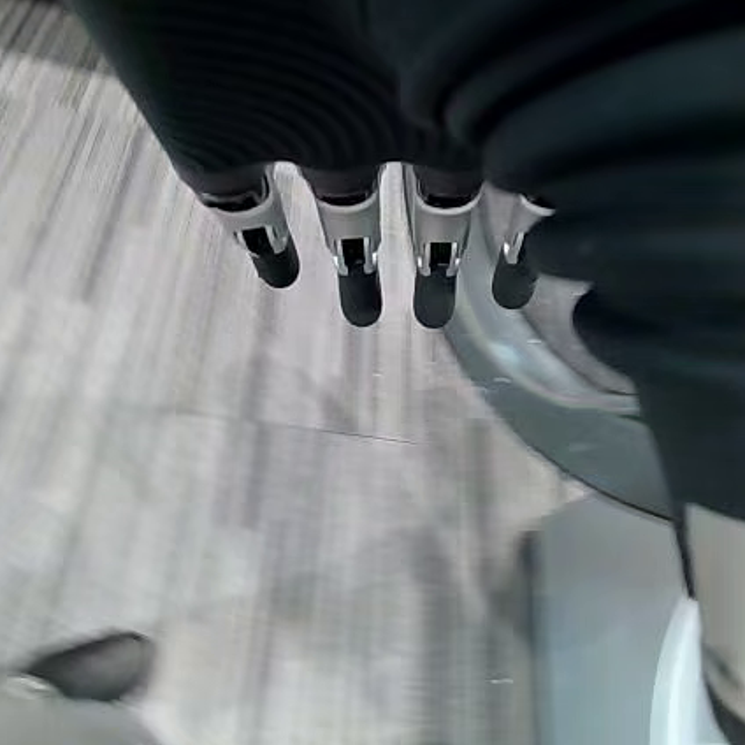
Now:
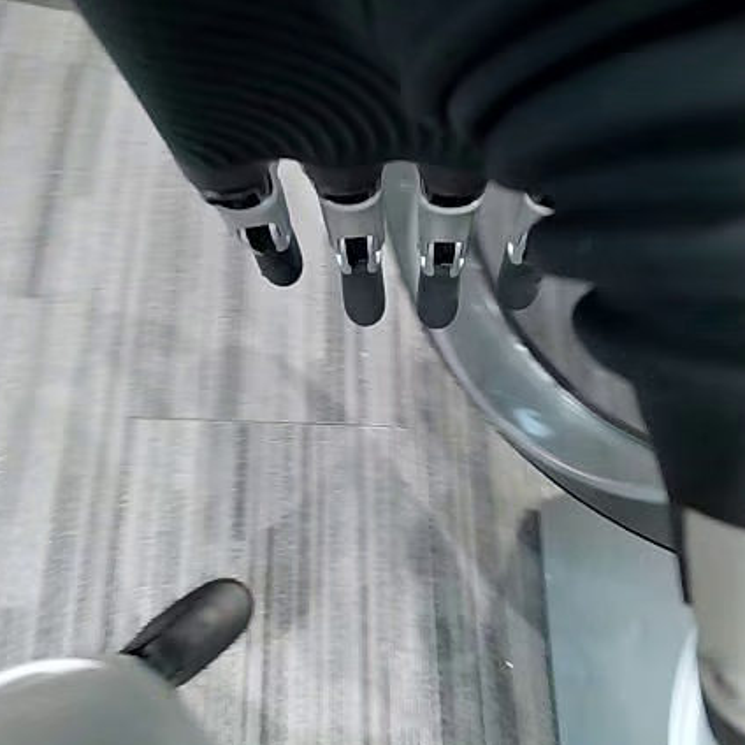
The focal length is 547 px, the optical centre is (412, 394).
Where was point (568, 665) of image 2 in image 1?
[561, 673]
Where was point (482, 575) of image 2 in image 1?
[479, 589]
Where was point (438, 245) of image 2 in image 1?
on the gripper
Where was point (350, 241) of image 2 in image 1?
on the gripper
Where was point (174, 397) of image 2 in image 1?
[202, 398]
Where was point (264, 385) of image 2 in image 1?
[283, 394]
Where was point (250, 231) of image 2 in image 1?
on the gripper
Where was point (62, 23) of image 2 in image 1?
hidden
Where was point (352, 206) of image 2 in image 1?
on the gripper
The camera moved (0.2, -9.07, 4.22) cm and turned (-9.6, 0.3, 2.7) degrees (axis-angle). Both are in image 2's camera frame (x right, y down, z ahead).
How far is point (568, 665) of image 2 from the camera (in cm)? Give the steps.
Match in image 1: (561, 673)
Lens distortion: small
Without the rotation = (561, 673) rotated by (9.6, -0.3, -2.7) degrees = (558, 559)
Disparity in y = 559 - 665 = -106 px
Pixels from centre = 559 - 394 = 165 px
Depth = (focal length * move down - pixels from centre * move ahead) / disparity = (547 * (-9.07) - 165 * 4.22) / (-106) = (-4961.29 - 696.3) / (-106) = -5657.59 / (-106) = 53.4 cm
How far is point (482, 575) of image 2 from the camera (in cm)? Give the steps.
Match in image 1: (479, 589)
Lens distortion: small
Without the rotation = (479, 589) rotated by (9.6, -0.3, -2.7) degrees = (480, 487)
Disparity in y = 487 - 575 = -88 px
Pixels from centre = 487 - 394 = 93 px
Depth = (focal length * move down - pixels from centre * move ahead) / disparity = (547 * (-9.07) - 93 * 4.22) / (-88) = (-4961.29 - 392.46) / (-88) = -5353.75 / (-88) = 60.8 cm
